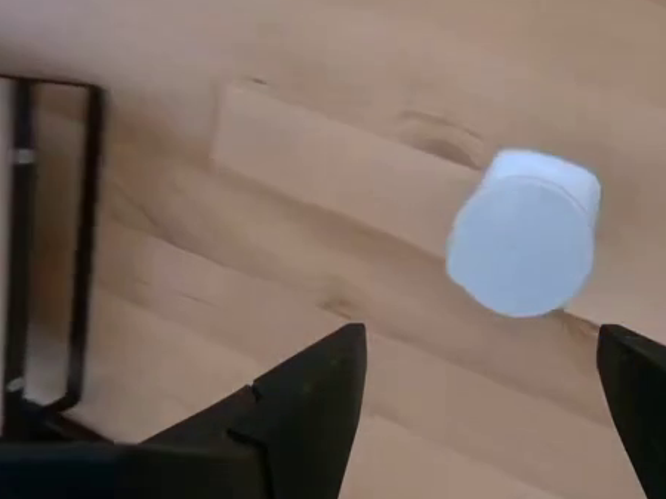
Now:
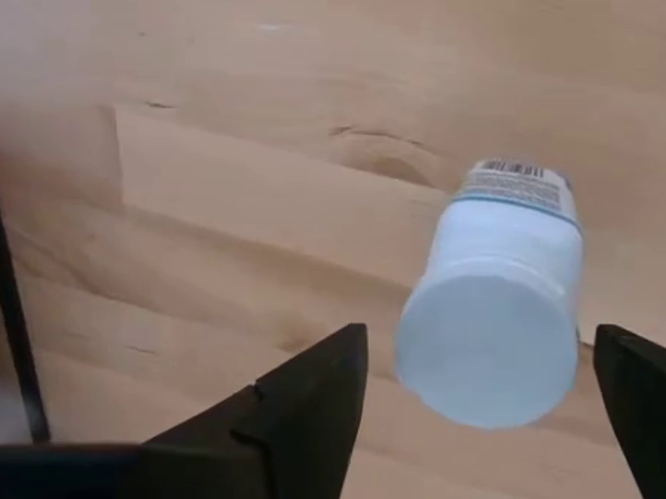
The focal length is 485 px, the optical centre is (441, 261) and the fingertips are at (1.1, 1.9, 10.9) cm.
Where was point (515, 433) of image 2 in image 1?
[521, 401]
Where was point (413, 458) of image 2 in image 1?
[422, 426]
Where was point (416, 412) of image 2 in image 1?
[431, 372]
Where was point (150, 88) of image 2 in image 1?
[258, 68]
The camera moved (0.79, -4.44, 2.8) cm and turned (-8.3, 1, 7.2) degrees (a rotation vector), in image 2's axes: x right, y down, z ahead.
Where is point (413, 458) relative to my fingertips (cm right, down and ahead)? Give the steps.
Same point in image 1: (422, 426)
Lens distortion: small
Without the rotation = (422, 426) rotated by (8.3, -1, -7.2) degrees = (430, 353)
Shift in y = 353 - 458 = -105 px
Pixels from centre = 353 - 261 = 92 px
Depth = (focal length × move down - pixels from centre × move ahead) / shift = (485 × (-4.44) - 92 × 2.8) / (-105) = (-2153.4 - 257.6) / (-105) = -2411 / (-105) = 23.0 cm
Right of the camera = (x - centre x) × depth / focal length = (413 - 441) × 23.0 / 485 = -1.3 cm
Down from the camera = (y - centre y) × depth / focal length = (458 - 261) × 23.0 / 485 = 9.3 cm
Offset = (right, down, depth) - fingertips = (-1.3, 9.3, 23.0) - (1.1, 1.9, 10.9) = (-2.4, 7.4, 12.1) cm
Would closing now pinch that exact spot? no
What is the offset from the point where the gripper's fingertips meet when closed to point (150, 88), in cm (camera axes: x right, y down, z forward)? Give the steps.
Same point in image 1: (258, 68)
Lens distortion: small
Without the rotation = (258, 68) rotated by (8.3, -1, -7.2) degrees = (206, 7)
Shift in y = 7 - 88 = -81 px
Pixels from centre = 7 - 261 = -254 px
Depth = (focal length × move down - pixels from centre × move ahead) / shift = (485 × (-4.44) - (-254) × 2.8) / (-81) = (-2153.4 - (-711.2)) / (-81) = -1442.2 / (-81) = 17.8 cm
Right of the camera ≈ -10.8 cm
Down from the camera ≈ -6.5 cm
Offset = (right, down, depth) - fingertips = (-10.8, -6.5, 17.8) - (1.1, 1.9, 10.9) = (-11.9, -8.4, 6.9) cm
Would closing now pinch that exact spot? no
